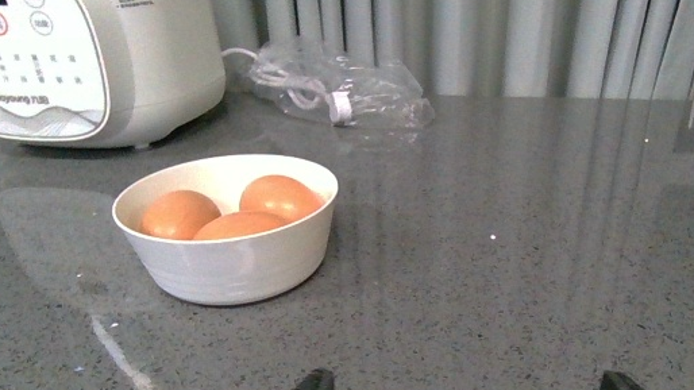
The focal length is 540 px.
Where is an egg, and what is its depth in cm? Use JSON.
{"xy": [177, 212], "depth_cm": 28.8}
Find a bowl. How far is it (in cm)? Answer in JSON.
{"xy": [246, 269], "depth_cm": 26.4}
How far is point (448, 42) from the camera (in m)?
0.679
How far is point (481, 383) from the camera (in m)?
0.238
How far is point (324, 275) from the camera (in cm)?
31.4
